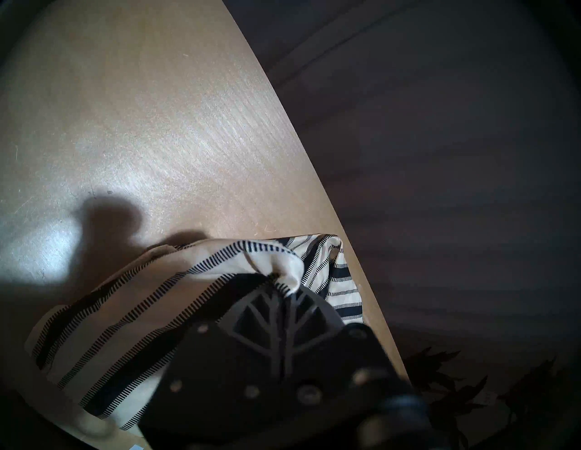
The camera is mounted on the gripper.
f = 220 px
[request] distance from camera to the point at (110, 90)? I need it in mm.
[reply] Approximately 139 mm
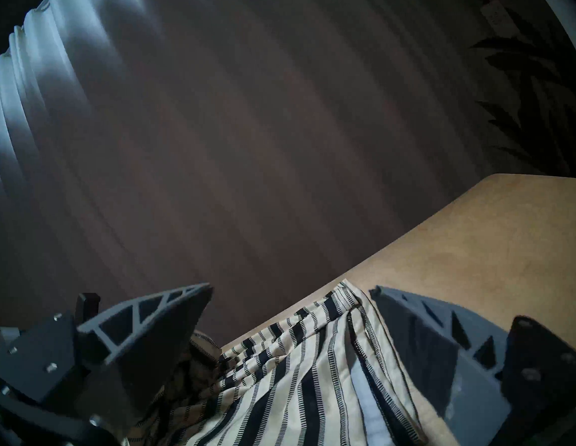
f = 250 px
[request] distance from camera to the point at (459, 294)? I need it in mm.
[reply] Approximately 230 mm
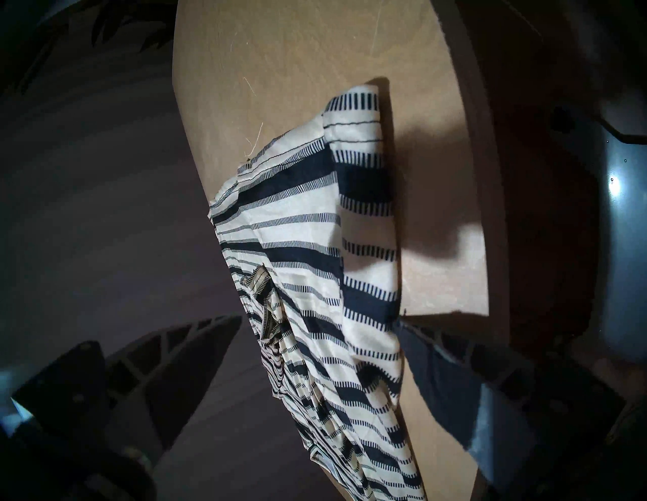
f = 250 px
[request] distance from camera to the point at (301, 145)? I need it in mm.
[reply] Approximately 129 mm
